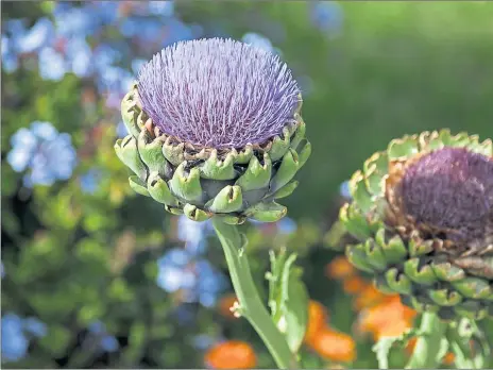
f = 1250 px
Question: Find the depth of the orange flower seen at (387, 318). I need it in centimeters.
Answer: 106.9 centimeters

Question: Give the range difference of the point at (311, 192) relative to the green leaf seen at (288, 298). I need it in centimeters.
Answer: 63.7 centimeters

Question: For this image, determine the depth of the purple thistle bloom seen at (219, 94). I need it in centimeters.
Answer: 68.7 centimeters

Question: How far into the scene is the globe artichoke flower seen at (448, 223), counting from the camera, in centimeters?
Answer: 78.2 centimeters

